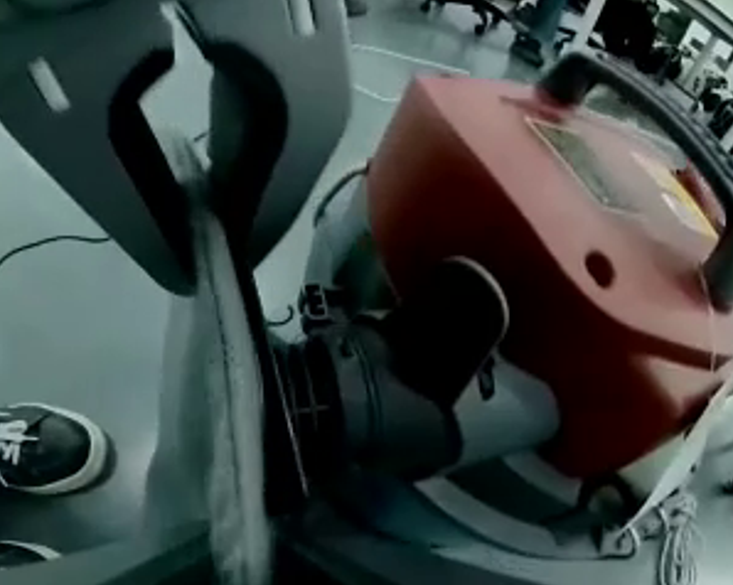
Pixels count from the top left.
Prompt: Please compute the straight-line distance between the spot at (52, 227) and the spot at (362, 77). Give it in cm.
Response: 100.8

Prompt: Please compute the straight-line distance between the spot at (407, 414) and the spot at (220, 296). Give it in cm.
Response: 6.1

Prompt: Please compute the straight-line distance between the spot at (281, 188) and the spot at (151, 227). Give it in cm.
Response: 3.8

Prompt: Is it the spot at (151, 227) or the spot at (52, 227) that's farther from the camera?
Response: spot at (52, 227)

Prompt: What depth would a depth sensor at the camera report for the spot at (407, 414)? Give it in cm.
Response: 10.3

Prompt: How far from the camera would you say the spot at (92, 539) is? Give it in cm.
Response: 30.2

